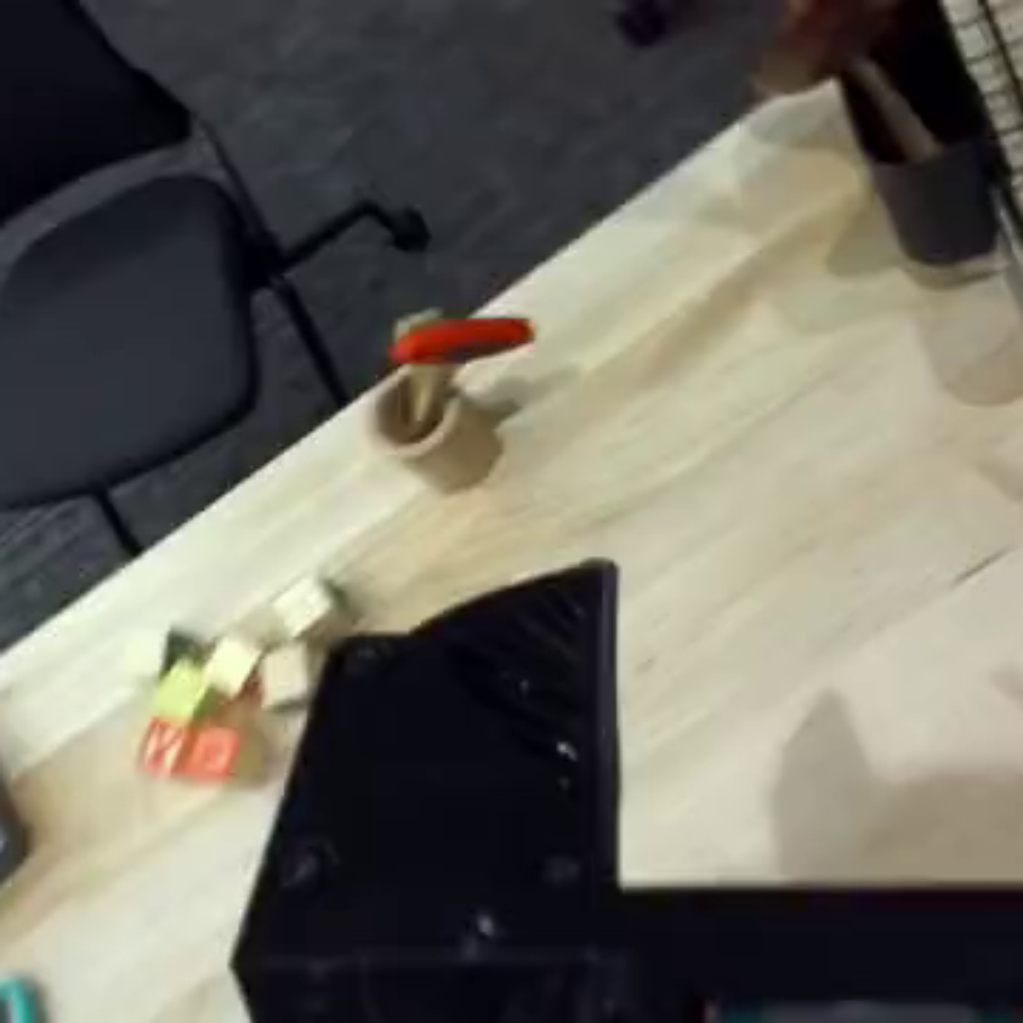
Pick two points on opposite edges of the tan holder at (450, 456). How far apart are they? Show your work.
True size ≈ 7.9 cm
Opposite edges: (380, 383), (488, 471)
Apparent size = √((488 - 380)² + (471 - 383)²) = 139 px
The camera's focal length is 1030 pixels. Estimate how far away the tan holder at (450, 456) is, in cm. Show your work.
Distance from the camera = focal length · true size / apparent size = 1030 · 7.9 / 139 = 58.5 cm
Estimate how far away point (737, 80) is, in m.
1.729
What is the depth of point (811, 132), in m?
0.629
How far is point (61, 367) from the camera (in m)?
1.388
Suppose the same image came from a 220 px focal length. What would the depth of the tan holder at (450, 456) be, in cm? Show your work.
Distance from the camera = focal length · true size / apparent size = 220 · 7.9 / 139 = 12.5 cm
